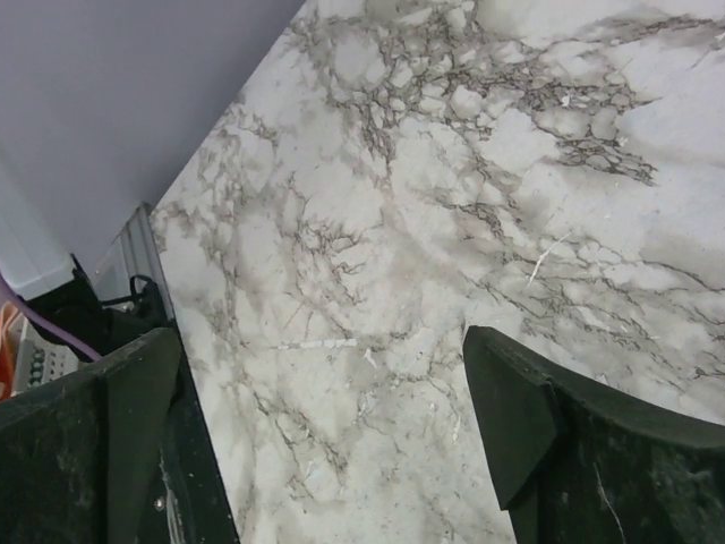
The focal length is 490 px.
depth at the table at <495, 170>	35.2 cm
spatial distance point <99, 282> to point <218, 173>	29.4 cm
point <387, 79> z distance from camera	47.4 cm
range to point <613, 54>	32.6 cm
point <185, 503> depth	42.8 cm
point <387, 79> → the table at <495, 170> length	18.0 cm
point <310, 37> depth (from camera)	60.8 cm
point <640, 45> z-depth	31.6 cm
